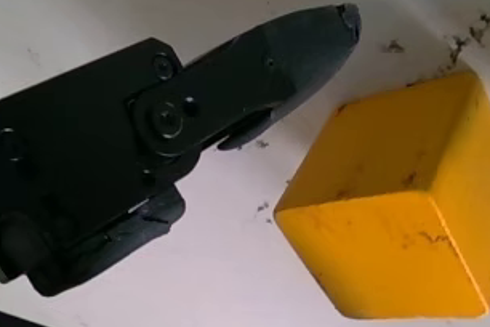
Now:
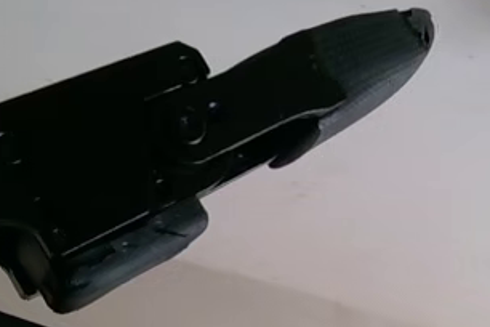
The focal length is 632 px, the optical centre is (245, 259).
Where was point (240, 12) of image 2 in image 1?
out of view
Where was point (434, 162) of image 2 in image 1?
out of view
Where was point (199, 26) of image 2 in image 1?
out of view
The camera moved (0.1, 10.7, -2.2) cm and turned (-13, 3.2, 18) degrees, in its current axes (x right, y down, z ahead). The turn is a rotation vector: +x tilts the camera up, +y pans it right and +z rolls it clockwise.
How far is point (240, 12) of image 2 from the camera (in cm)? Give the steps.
In image 1: out of view, so can't triangulate
Depth ≈ 36.0 cm
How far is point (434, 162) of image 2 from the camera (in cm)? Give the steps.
In image 1: out of view, so can't triangulate
Depth ≈ 47.2 cm
